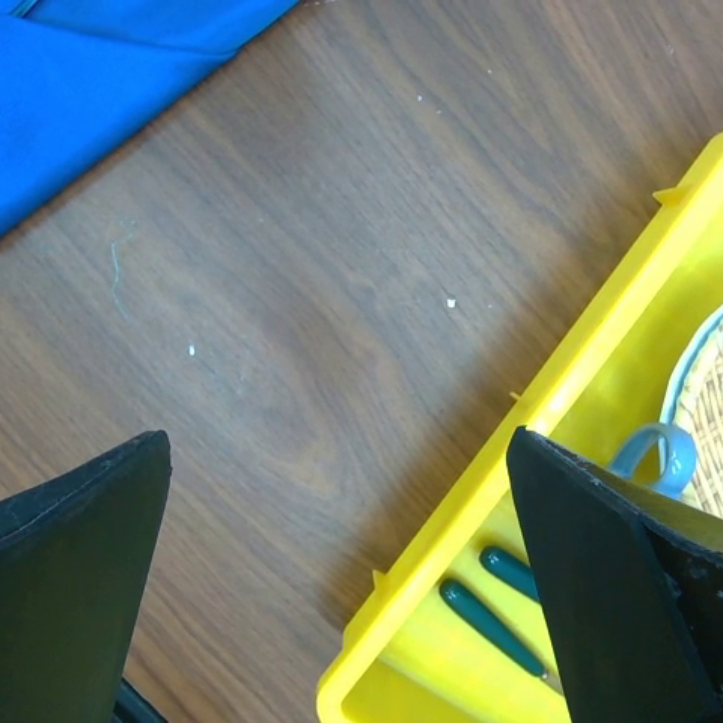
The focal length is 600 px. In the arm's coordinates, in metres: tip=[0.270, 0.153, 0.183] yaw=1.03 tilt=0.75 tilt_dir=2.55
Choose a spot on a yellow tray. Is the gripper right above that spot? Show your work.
Yellow tray: pixel (410, 666)
Going straight down, the gripper lands at: (328, 363)
Offset right in the image ≈ 0.047 m
Offset up in the image ≈ -0.181 m
Image right, in the arm's axes = (cos(yaw), sin(yaw)) = (cos(1.03), sin(1.03)) = (0.515, 0.857)
Image up, in the arm's axes = (-sin(yaw), cos(yaw)) = (-0.857, 0.515)
Move = offset right * image right + offset up * image up = 0.047 * (0.515, 0.857) + (-0.181) * (-0.857, 0.515) = (0.179, -0.053) m
Target = tip + move = (0.270, 0.153) + (0.179, -0.053) = (0.449, 0.100) m
Distance to move = sqrt(0.179^2 + (-0.053)^2) = 0.187 m
Lined up (within 0.02 m)? 0.187 >= 0.02, so no
